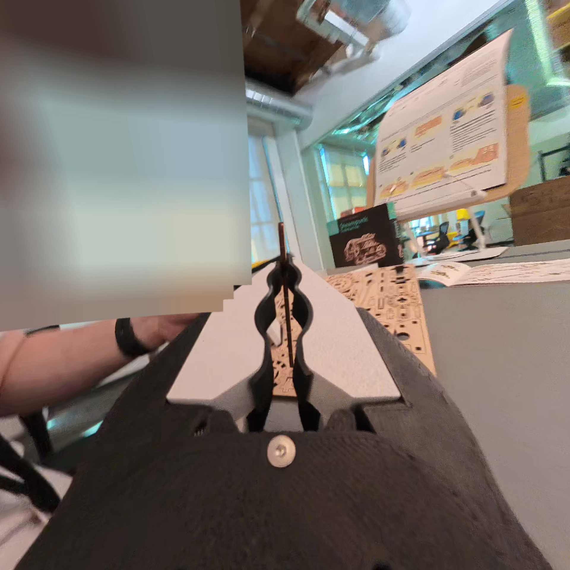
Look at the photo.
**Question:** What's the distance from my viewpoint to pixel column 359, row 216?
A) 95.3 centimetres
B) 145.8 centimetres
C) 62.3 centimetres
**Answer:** C)

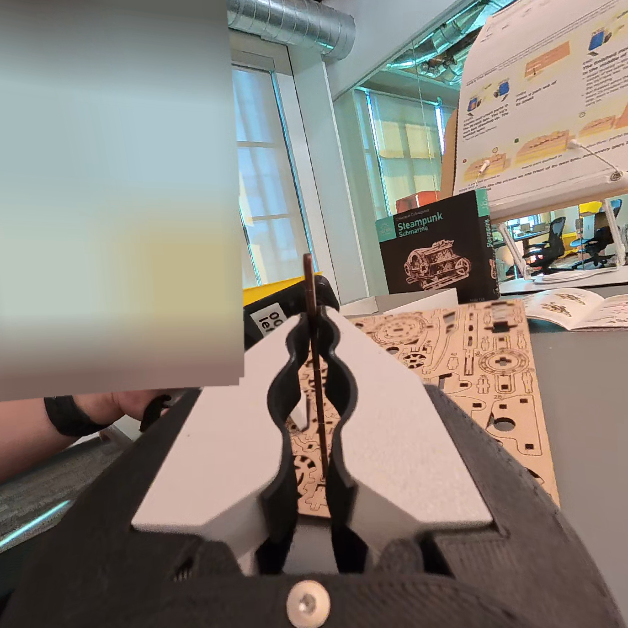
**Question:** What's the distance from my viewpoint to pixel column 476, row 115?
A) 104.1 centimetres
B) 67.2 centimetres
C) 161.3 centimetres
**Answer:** B)

